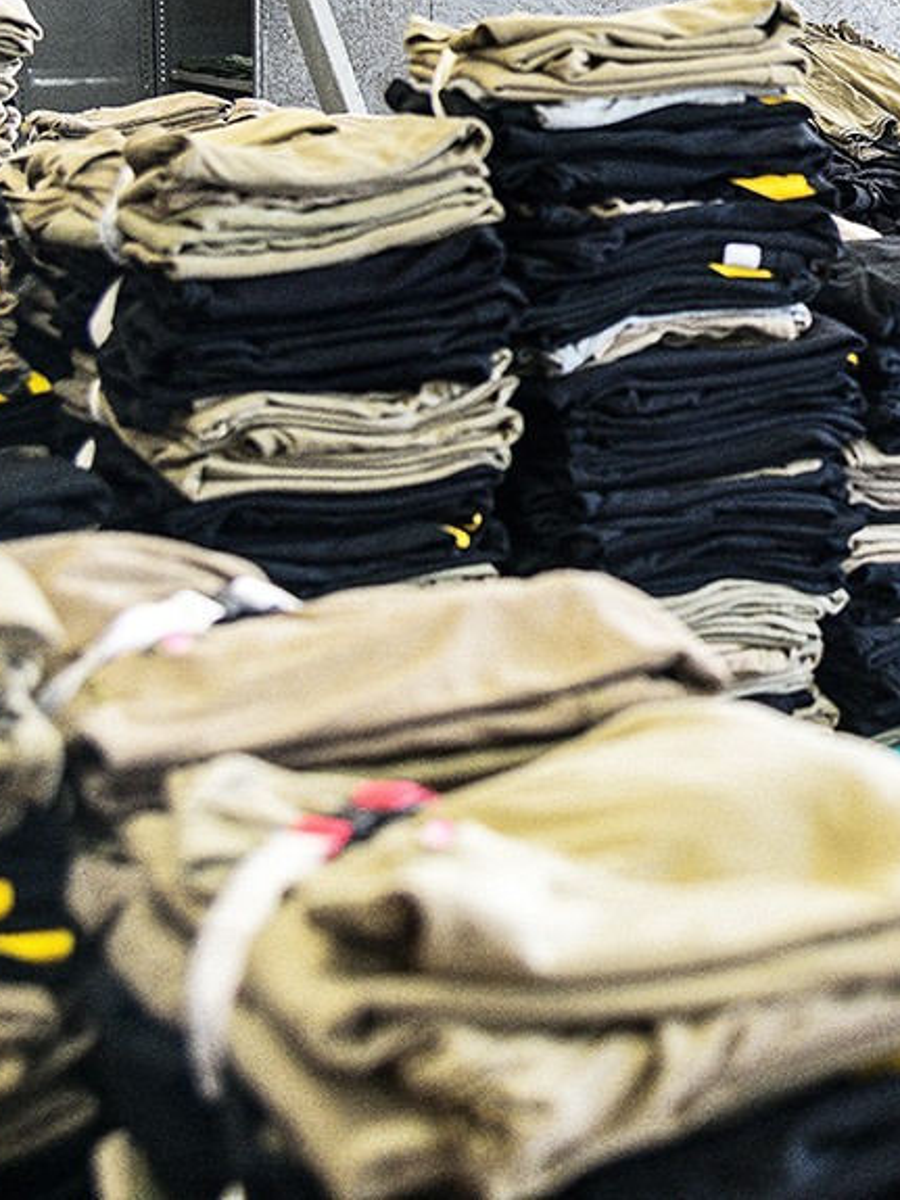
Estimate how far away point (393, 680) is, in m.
1.229
